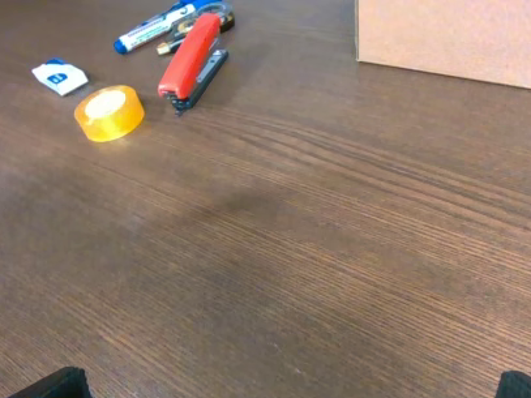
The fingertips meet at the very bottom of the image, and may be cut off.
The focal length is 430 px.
Moving straight along its axis, the tool tip reaches the level of the red stapler @ <197, 63> after 330 mm.
Counting only the direction the gripper points, the yellow tape roll @ <110, 110> is ahead of the jaw tips by 297 mm.
Relative to the jaws, the side-to-side position of the red stapler @ <197, 63> is 87 mm left.
